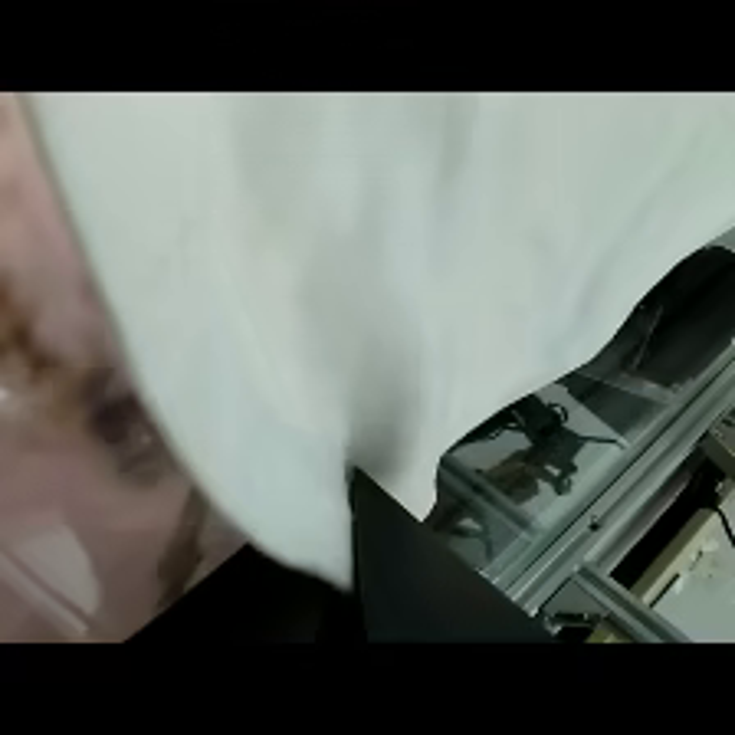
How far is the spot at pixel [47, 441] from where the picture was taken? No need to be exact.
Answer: Roughly 16 centimetres.
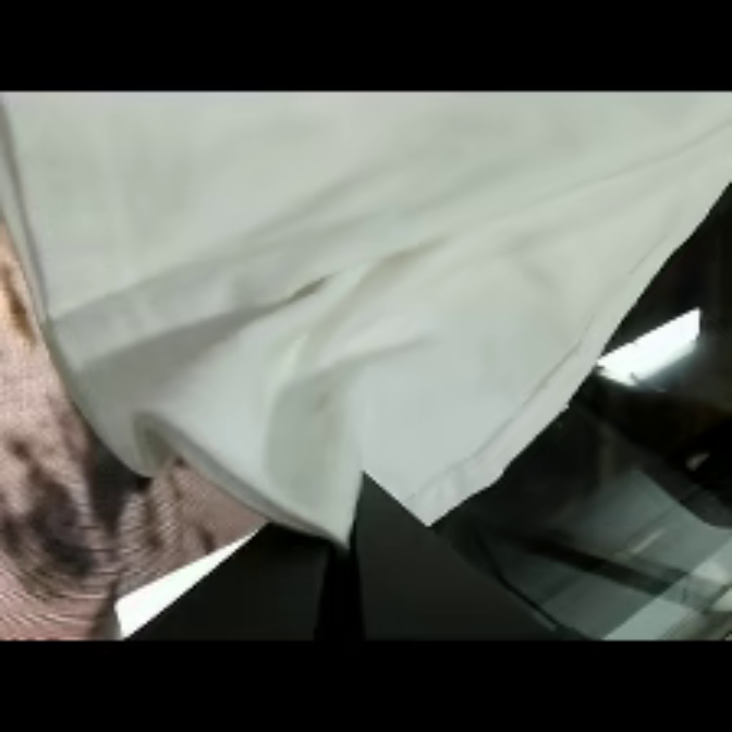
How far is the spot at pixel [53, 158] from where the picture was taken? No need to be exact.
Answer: Roughly 21 centimetres.
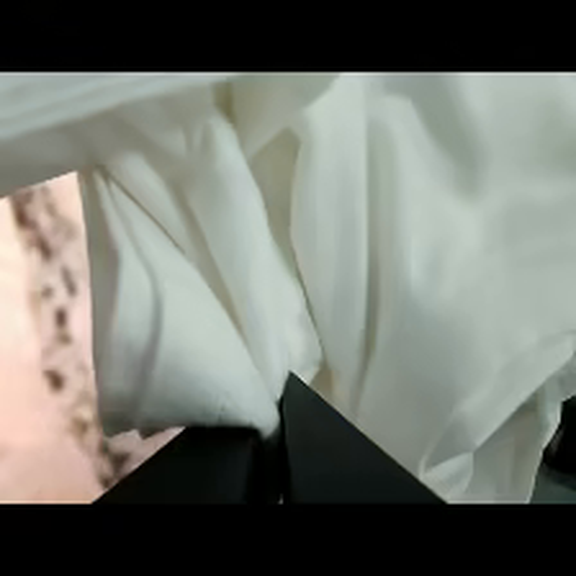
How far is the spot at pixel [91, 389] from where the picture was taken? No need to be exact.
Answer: Roughly 22 centimetres.
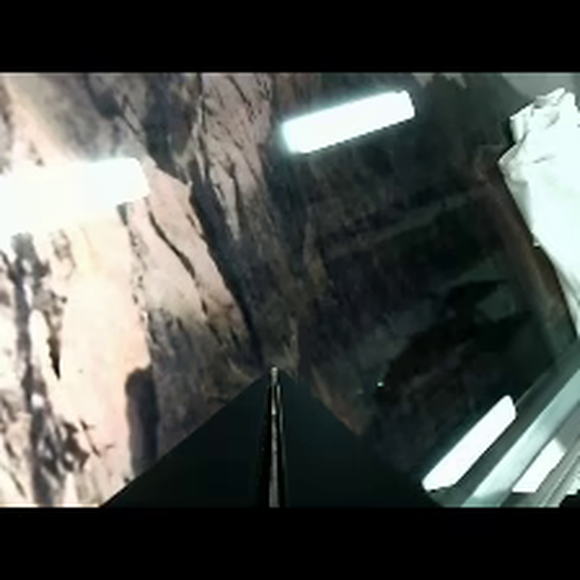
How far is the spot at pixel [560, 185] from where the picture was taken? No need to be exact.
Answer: Roughly 91 centimetres.
